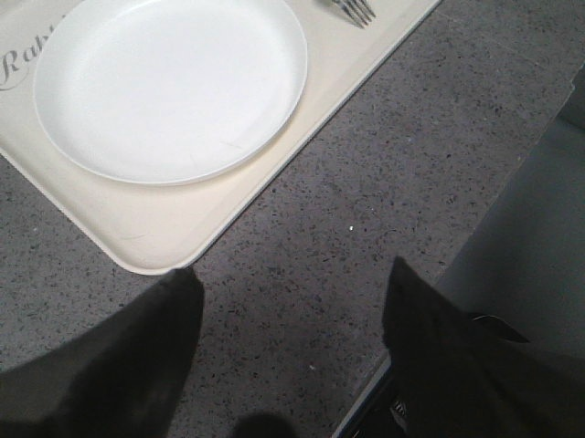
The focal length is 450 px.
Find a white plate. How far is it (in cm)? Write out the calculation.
Location: (159, 91)
Edges: (34, 92), (301, 92)
Apparent size = 301 - 34 = 267 px
True size ≈ 17.7 cm
Distance = focal length · true size / apparent size = 450 · 17.7 / 267 = 29.8 cm
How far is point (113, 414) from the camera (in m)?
0.077
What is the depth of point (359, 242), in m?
0.270
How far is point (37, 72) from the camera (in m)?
0.306
